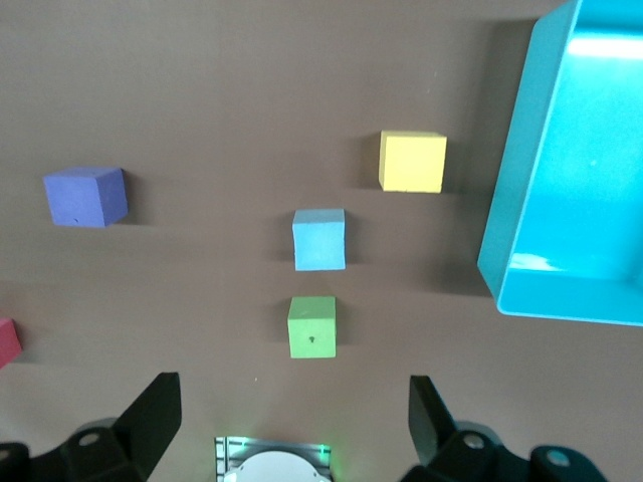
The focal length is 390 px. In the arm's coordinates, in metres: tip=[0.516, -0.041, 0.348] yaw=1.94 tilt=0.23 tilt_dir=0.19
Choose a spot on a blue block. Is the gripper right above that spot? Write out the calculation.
Blue block: pixel (317, 228)
Where the gripper would land: (323, 196)
Gap right in the picture ≈ -0.004 m
Gap up in the picture ≈ -0.024 m
Picture right, in the arm's axes = (cos(yaw), sin(yaw)) = (cos(1.94), sin(1.94)) = (-0.361, 0.933)
Picture up, in the arm's axes = (-sin(yaw), cos(yaw)) = (-0.933, -0.361)
Move = gap right × picture right + gap up × picture up = -0.004 × (-0.361, 0.933) + (-0.024) × (-0.933, -0.361) = (0.024, 0.005) m
Goal = tip + move = (0.516, -0.041) + (0.024, 0.005) = (0.540, -0.036) m
Length of the move = √(0.024² + 0.005²) = 0.025 m
Lined up (within 0.02 m)? 0.025 ≥ 0.02, so no
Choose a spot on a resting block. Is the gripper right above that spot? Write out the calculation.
Resting block: pixel (85, 196)
Where the gripper would land: (323, 196)
Gap right in the picture ≈ -0.271 m
Gap up in the picture ≈ 0.016 m
Picture right, in the arm's axes = (cos(yaw), sin(yaw)) = (cos(1.94), sin(1.94)) = (-0.361, 0.933)
Picture up, in the arm's axes = (-sin(yaw), cos(yaw)) = (-0.933, -0.361)
Move = gap right × picture right + gap up × picture up = -0.271 × (-0.361, 0.933) + 0.016 × (-0.933, -0.361) = (0.083, -0.259) m
Goal = tip + move = (0.516, -0.041) + (0.083, -0.259) = (0.599, -0.300) m
Length of the move = √(0.083² + (-0.259)²) = 0.272 m
Lined up (within 0.02 m)? 0.272 ≥ 0.02, so no
